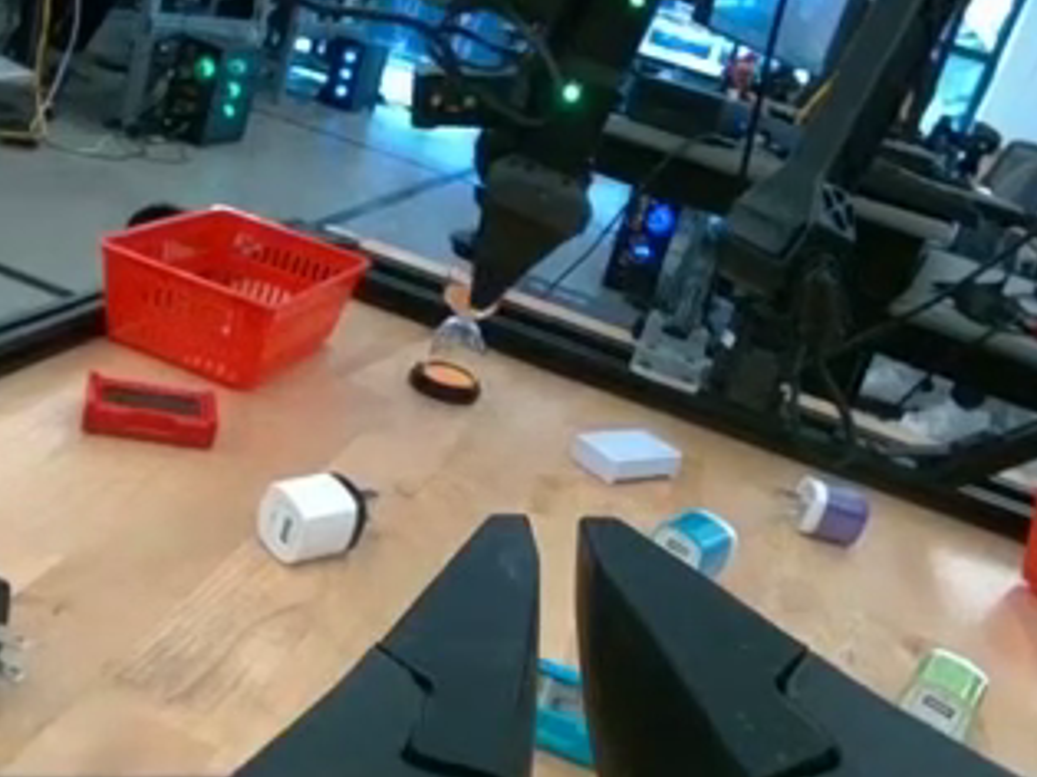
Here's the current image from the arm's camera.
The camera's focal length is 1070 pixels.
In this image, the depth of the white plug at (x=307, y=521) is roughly 43.1 centimeters.
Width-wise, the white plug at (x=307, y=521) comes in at 4.3 centimeters.
